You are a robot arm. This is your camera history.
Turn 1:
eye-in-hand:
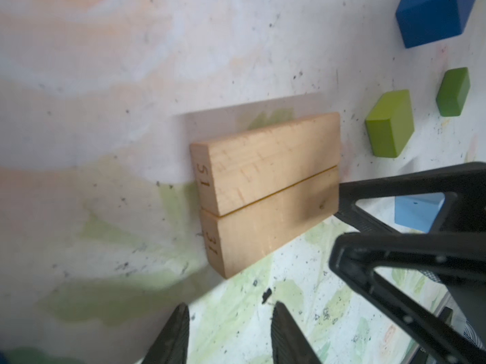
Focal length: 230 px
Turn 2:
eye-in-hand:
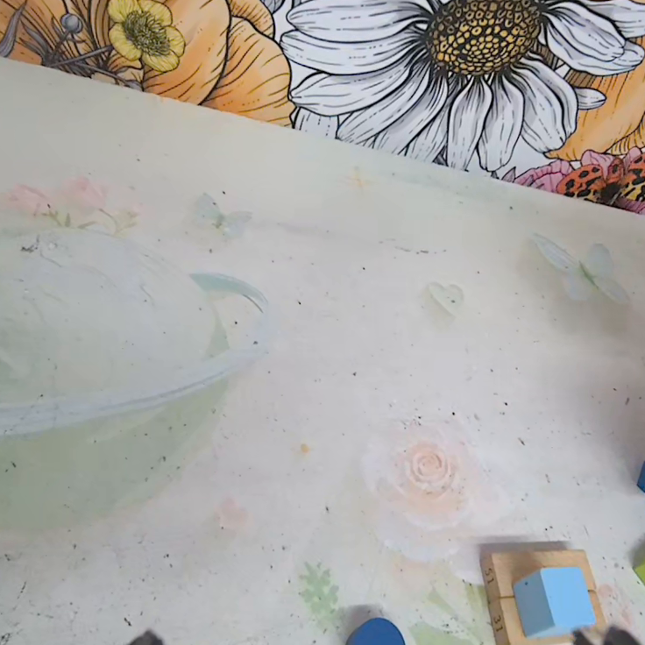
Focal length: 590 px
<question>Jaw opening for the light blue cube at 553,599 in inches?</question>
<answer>1.7 inches.</answer>
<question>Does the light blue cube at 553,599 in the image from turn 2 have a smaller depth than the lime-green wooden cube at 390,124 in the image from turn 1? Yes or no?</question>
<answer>No.</answer>
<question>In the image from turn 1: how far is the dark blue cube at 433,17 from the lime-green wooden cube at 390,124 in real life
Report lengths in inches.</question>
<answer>2.8 inches.</answer>
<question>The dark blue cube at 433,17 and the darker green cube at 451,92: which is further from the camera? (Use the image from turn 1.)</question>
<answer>The darker green cube.</answer>
